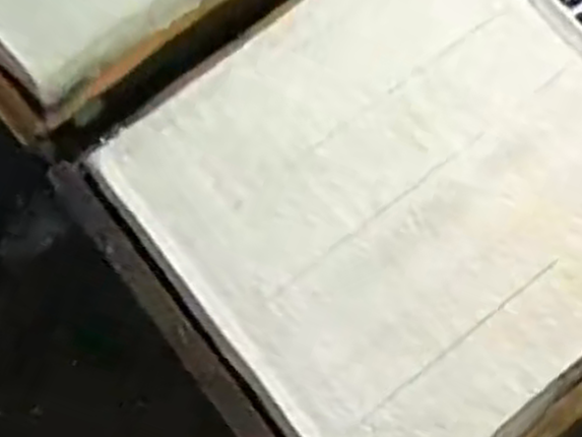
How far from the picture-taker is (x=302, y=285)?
732 mm

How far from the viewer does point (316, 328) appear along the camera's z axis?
0.711 metres

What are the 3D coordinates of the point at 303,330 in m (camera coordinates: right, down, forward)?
(0.012, 0.104, 0.713)

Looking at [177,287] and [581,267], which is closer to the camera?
[581,267]

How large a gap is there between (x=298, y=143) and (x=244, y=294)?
0.517 feet

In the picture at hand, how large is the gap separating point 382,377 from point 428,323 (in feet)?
0.212

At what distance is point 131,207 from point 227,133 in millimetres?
116

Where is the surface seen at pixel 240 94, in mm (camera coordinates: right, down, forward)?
(-46, -120, 801)

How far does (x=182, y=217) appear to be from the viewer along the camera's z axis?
0.777m

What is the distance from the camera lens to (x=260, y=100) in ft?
2.607

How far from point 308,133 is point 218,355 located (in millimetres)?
231

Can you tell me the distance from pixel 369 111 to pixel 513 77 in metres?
0.146

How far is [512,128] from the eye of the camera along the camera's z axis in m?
0.734

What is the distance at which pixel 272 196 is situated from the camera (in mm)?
770

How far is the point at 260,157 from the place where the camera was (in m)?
0.783

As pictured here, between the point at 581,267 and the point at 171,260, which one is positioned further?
the point at 171,260

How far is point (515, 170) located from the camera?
71.9cm

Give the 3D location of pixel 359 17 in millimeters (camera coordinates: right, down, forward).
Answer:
(72, -200, 802)

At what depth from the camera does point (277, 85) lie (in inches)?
31.23

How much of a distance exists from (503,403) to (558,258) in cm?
14.5
